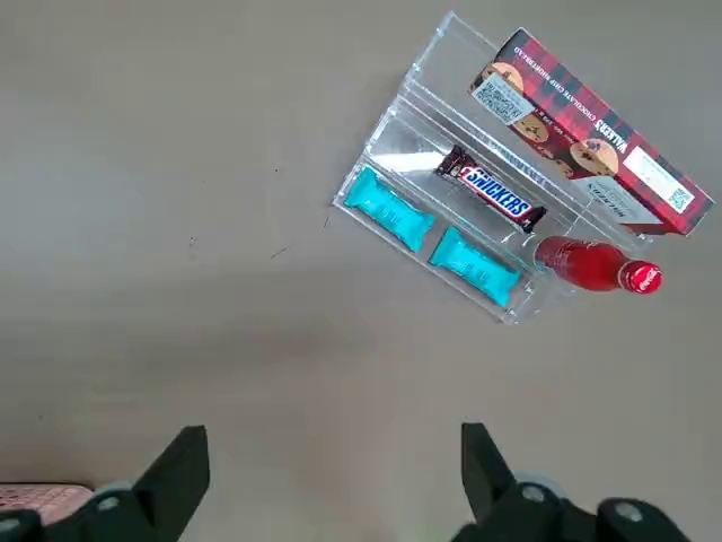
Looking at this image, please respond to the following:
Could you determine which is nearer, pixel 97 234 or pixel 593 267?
pixel 593 267

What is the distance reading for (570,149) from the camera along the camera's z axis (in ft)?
1.307

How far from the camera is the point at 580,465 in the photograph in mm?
680

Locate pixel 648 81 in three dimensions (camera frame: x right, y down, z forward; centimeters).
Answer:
(39.1, -26.2, 59.3)

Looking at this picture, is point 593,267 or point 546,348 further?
point 546,348

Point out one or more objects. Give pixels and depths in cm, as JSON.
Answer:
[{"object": "look-alike red bottle", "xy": [598, 270], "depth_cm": 42.0}]

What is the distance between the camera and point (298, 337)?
644 mm

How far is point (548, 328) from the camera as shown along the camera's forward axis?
64.5 centimetres

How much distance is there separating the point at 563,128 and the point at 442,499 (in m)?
0.578

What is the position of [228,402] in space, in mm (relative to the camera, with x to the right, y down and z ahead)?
(-202, 196, 658)

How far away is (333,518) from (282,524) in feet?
0.267

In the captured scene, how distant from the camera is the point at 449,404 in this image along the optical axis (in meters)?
0.663

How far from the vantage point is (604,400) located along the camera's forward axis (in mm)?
663

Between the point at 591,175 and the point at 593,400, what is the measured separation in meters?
0.405

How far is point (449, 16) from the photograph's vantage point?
0.431 metres

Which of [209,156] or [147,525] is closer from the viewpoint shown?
[147,525]

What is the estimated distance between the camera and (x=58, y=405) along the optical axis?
0.655m

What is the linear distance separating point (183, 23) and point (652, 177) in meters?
0.585
